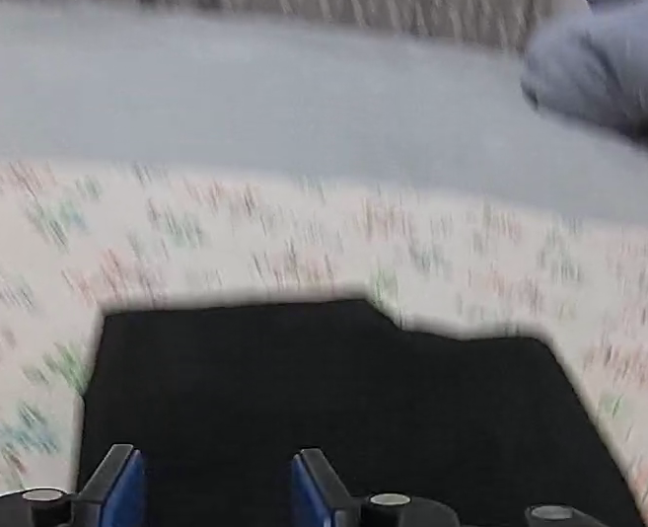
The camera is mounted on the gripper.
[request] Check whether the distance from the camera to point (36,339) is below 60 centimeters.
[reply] Yes
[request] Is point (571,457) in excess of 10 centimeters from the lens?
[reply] Yes
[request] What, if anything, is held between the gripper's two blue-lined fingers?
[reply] Nothing is held between the gripper's fingers.
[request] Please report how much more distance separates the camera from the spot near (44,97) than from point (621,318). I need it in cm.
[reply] 19.5
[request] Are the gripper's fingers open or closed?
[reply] Open
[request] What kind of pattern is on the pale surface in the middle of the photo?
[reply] Scattered pink, green and bluish floral-like print
